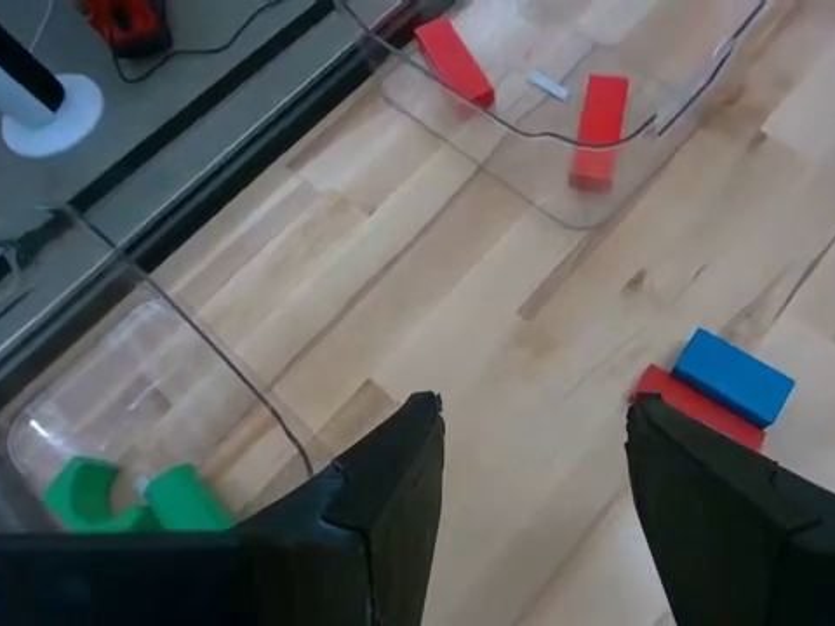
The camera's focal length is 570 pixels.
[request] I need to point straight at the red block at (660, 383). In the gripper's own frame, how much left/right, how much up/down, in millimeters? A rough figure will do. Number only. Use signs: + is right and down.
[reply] 92, 94
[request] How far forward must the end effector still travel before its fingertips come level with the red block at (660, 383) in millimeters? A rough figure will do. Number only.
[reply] 202
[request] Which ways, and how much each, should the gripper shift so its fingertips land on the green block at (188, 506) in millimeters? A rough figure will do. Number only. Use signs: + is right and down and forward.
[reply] -177, 151, 162
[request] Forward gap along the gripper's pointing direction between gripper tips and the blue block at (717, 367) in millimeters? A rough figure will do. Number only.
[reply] 194
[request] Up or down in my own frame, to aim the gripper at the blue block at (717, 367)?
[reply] down
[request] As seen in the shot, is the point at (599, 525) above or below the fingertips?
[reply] below
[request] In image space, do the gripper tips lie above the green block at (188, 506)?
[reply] yes
